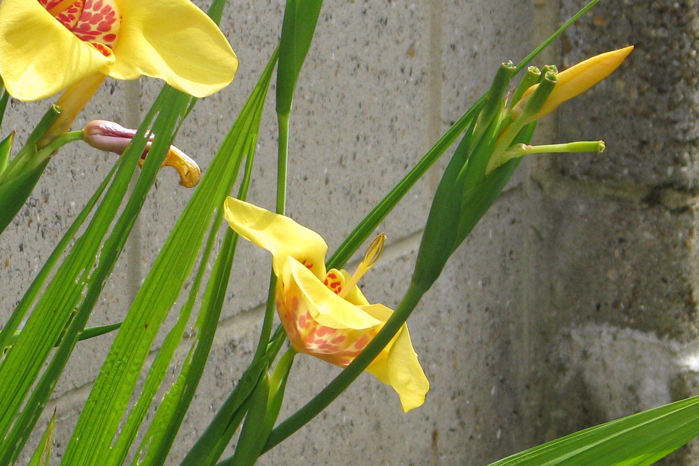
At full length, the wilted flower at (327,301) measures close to thirteen centimetres.
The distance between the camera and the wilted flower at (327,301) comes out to ninety-nine centimetres.
